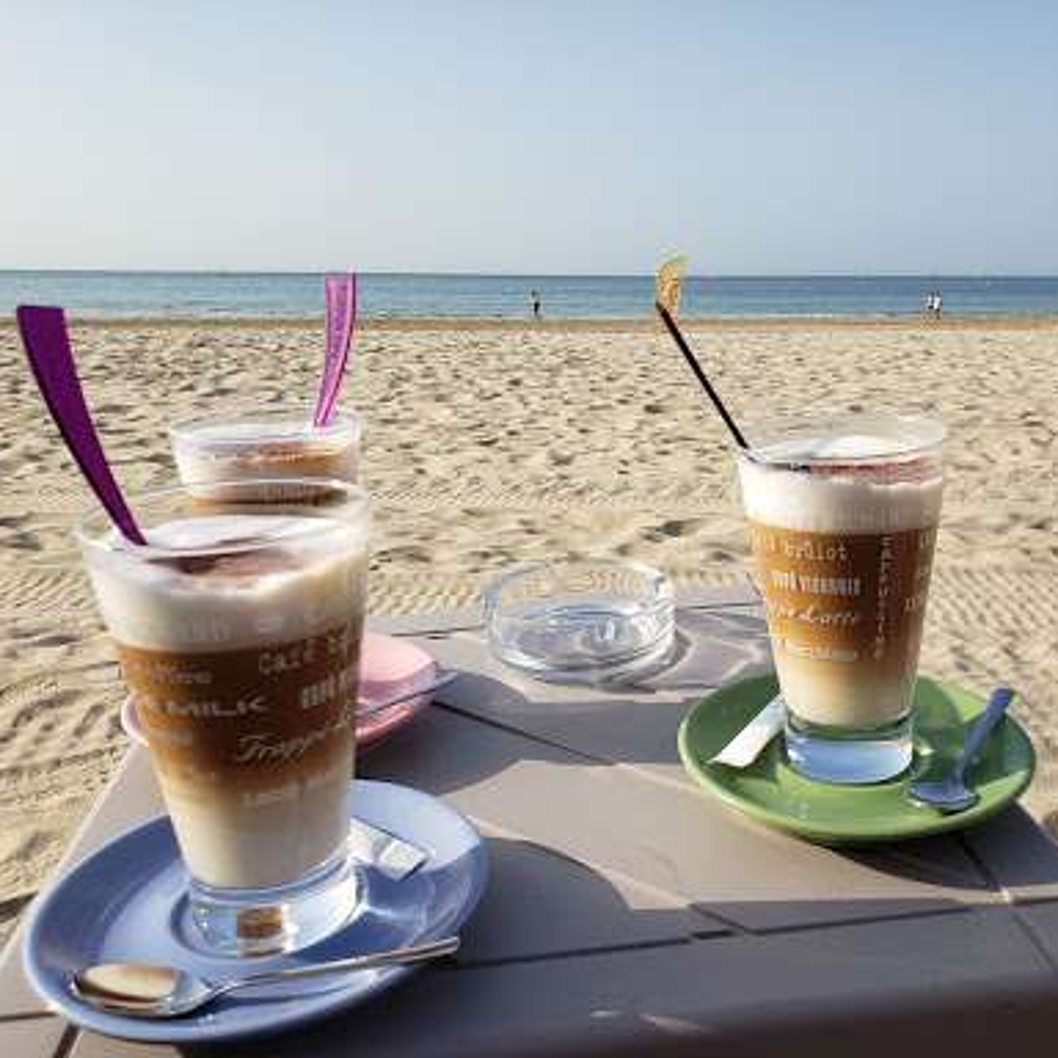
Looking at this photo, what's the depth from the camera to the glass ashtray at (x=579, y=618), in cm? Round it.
76 cm

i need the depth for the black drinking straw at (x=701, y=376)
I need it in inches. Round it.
22 in

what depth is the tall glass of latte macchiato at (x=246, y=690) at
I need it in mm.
425 mm

